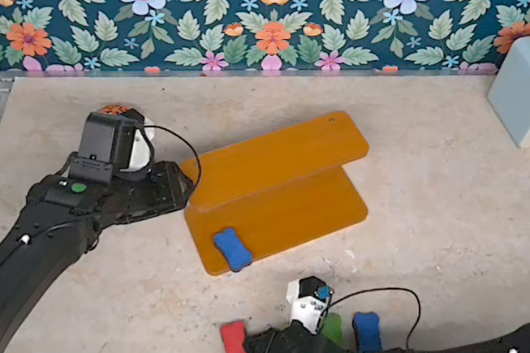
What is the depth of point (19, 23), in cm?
117.5
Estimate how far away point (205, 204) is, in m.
0.873
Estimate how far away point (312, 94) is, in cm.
120.3
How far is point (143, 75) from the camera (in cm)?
125.9
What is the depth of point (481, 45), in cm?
122.1
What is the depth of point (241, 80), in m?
1.225
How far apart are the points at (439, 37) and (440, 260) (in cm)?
46.9
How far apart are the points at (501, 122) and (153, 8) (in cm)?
70.9
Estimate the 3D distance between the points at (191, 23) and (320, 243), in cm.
49.6
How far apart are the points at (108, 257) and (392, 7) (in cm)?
70.0
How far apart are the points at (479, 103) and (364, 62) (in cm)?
24.1
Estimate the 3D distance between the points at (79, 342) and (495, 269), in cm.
66.3
